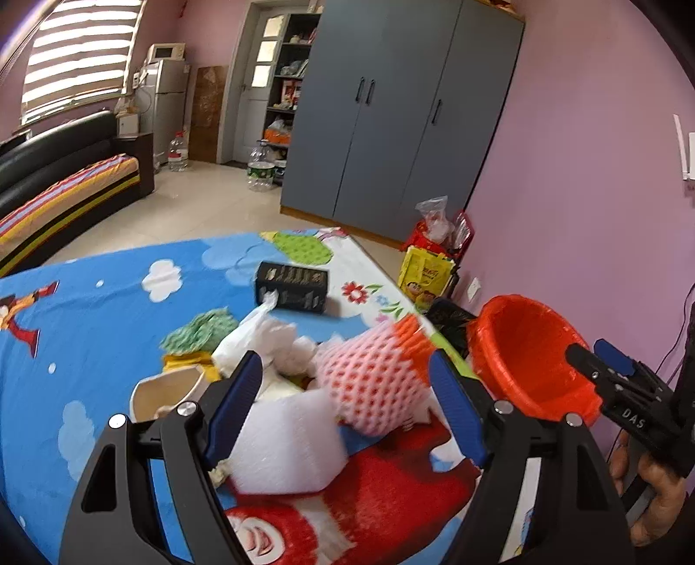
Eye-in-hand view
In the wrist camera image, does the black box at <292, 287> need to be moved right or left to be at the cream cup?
left

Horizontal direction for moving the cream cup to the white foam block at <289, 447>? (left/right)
right

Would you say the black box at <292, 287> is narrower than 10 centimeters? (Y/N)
Y

